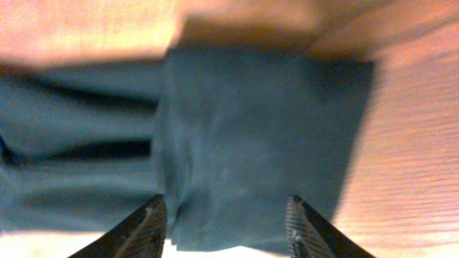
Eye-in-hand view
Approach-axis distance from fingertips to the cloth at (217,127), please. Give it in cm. 8.9
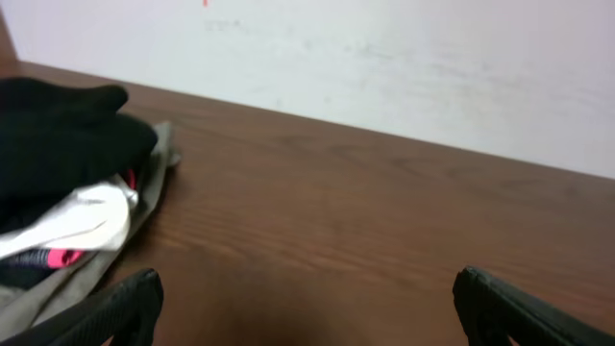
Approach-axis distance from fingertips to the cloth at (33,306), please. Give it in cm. 7.4
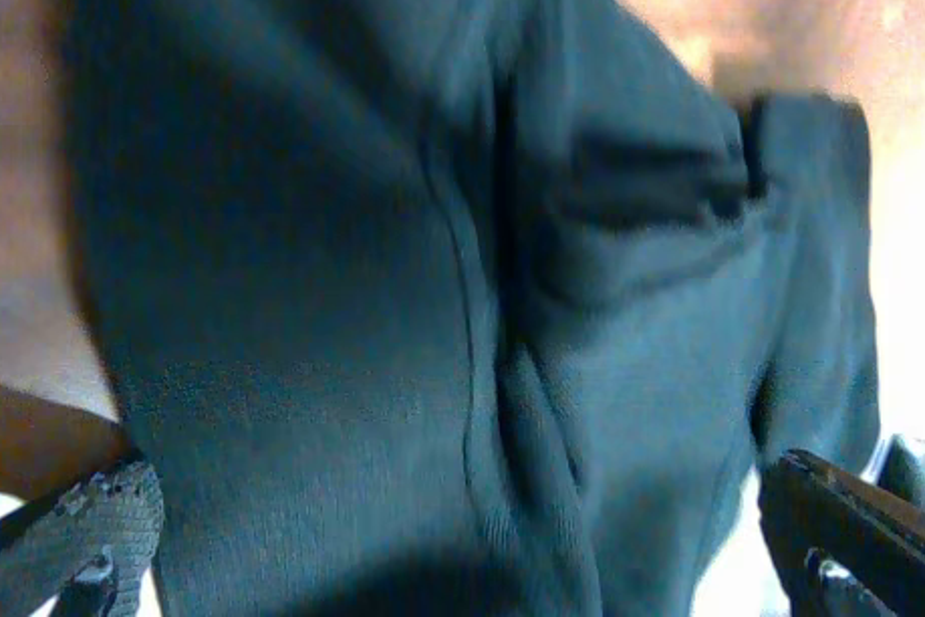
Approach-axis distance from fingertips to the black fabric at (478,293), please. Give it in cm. 5.3
